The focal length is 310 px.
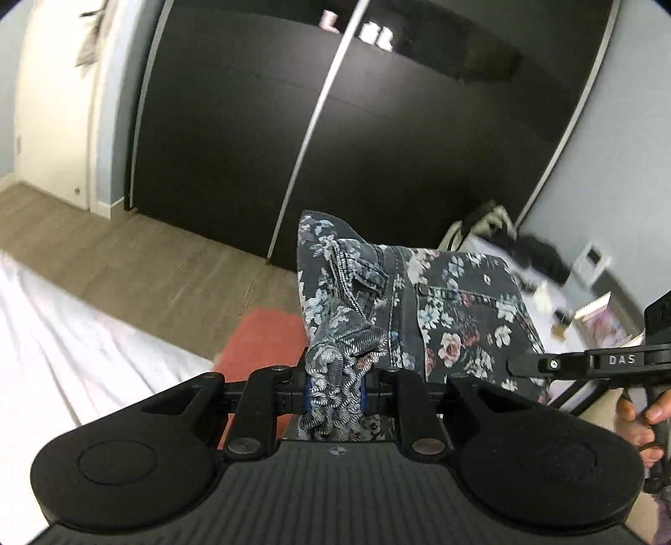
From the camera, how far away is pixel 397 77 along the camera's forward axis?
2.757 ft

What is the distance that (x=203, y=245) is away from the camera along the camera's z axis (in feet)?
4.210

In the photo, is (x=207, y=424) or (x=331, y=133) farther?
(x=331, y=133)

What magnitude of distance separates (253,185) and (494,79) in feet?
3.118

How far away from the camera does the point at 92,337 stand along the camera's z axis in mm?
325

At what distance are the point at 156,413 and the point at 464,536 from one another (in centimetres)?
8.0

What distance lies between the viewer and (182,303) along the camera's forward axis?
102.3 cm

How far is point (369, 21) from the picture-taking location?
74.7 cm

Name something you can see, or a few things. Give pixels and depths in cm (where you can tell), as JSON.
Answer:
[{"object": "black sliding wardrobe", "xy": [378, 147], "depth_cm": 97.9}, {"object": "wooden floor", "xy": [147, 260], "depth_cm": 110.5}, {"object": "red mat", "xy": [264, 335]}, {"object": "white bed", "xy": [62, 357]}]

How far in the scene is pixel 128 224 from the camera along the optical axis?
3.982ft

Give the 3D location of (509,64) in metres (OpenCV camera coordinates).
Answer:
(0.585, -0.729, 0.754)

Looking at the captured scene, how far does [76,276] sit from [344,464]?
1.295 m

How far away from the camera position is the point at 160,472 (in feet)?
0.157

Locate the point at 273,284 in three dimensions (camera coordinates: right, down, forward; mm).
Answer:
(-250, 14, 1256)

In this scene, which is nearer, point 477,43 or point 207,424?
point 207,424

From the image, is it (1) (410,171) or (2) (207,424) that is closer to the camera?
(2) (207,424)

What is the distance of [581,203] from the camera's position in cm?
78.4

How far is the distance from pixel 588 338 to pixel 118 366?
3.043 ft
